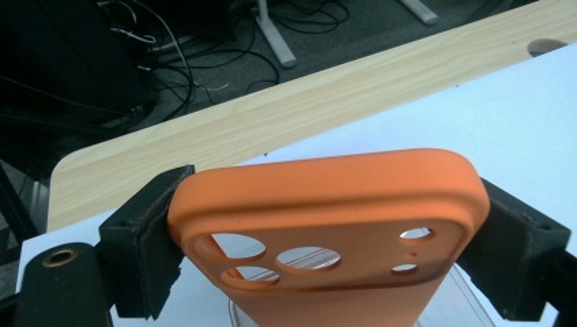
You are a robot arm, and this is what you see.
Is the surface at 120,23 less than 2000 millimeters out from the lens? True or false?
True
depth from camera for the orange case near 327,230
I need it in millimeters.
The depth is 65 millimeters.
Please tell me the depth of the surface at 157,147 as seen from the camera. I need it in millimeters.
Roughly 302 millimeters.
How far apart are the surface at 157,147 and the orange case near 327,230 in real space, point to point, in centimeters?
My estimate is 27.8 centimeters.
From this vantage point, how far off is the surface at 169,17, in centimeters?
Around 137.8 centimeters.
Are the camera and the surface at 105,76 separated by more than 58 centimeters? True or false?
True
